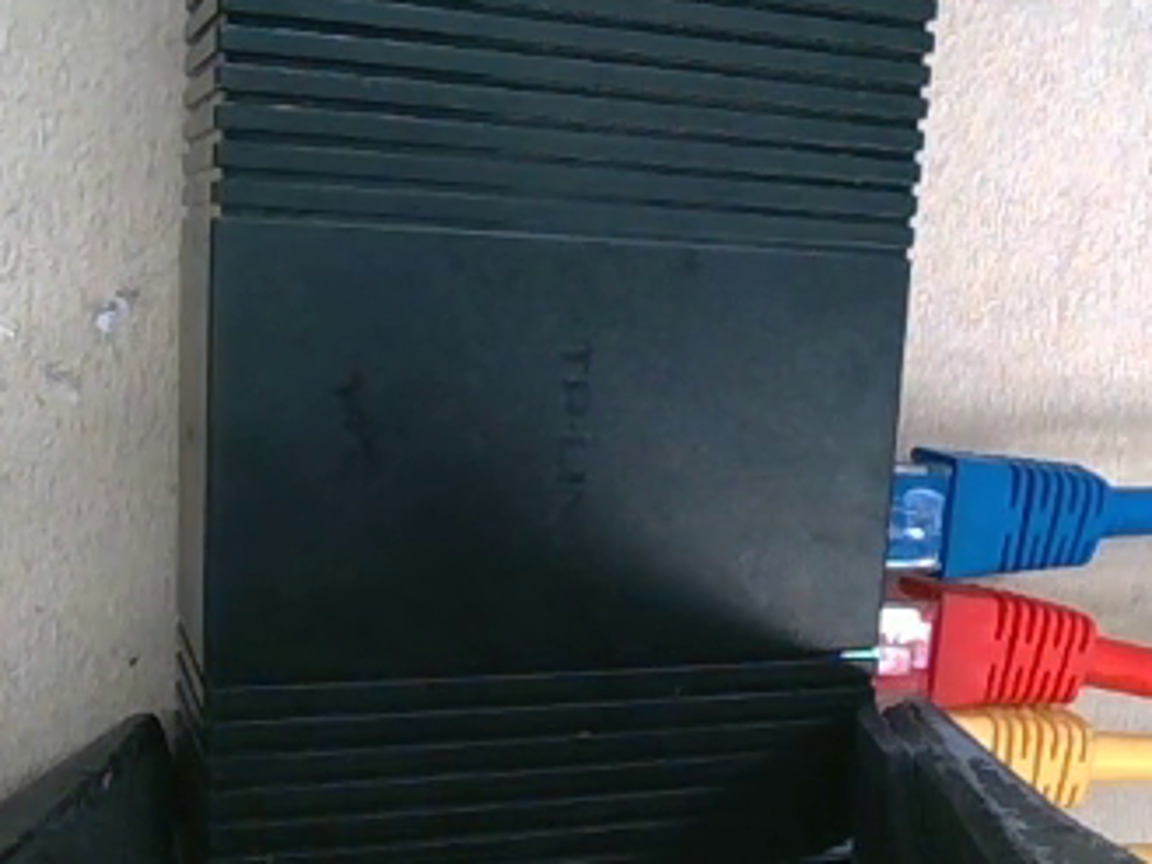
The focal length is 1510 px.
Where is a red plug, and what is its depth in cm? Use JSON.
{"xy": [982, 645], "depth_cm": 16.6}
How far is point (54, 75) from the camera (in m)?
0.14
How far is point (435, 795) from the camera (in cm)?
13.3
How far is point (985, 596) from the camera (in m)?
0.17
